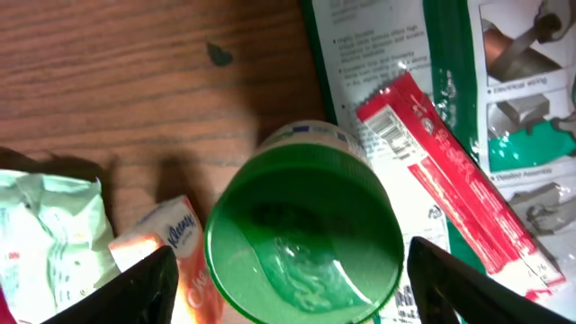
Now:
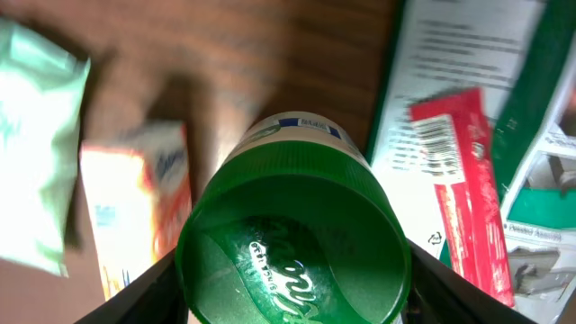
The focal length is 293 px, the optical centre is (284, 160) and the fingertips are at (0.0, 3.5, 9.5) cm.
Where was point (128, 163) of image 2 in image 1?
[145, 246]
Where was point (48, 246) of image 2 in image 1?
out of view
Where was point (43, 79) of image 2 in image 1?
[71, 208]
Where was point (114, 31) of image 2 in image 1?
[110, 142]
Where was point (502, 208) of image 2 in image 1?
[481, 163]
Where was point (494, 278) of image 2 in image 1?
[504, 229]
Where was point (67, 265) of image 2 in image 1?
out of view
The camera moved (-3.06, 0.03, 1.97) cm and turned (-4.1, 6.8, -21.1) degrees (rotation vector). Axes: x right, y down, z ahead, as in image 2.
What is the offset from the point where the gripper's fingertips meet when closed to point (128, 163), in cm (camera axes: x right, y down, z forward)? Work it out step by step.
Same point in image 1: (145, 246)
Lens distortion: small
Corrected for the turn = (145, 246) rotated by (4.1, -6.8, 21.1) degrees = (83, 164)
Shift in x = 83 − 128 = -45 px
Pixels from centre = 83 − 284 = -201 px
Depth = (focal length × move right − pixels from centre × move ahead) ÷ shift = (293 × (-3.06) − (-201) × 1.97) ÷ (-45) = (-896.58 − (-395.97)) ÷ (-45) = -500.61 ÷ (-45) = 11.1 cm
Right of the camera = (x − centre x) × depth ÷ focal length = (128 − 284) × 11.1 ÷ 293 = -5.9 cm
Down from the camera = (y − centre y) × depth ÷ focal length = (163 − 160) × 11.1 ÷ 293 = 0.1 cm
From the fingertips = (right, down, depth) − fingertips = (-5.9, 0.1, 11.1) − (0.0, 3.5, 9.5) = (-5.9, -3.4, 1.6) cm
Would closing now pinch that exact spot? no
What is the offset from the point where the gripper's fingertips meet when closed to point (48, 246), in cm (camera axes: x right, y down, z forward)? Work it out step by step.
Same point in image 1: out of view, so can't triangulate
Estimated depth ≈ 15.9 cm
Right of the camera ≈ -13.0 cm
Down from the camera ≈ 4.7 cm
From the fingertips = (right, down, depth) − fingertips = (-13.0, 4.7, 15.9) − (0.0, 3.5, 9.5) = (-13.0, 1.2, 6.4) cm
Would closing now pinch that exact spot? no
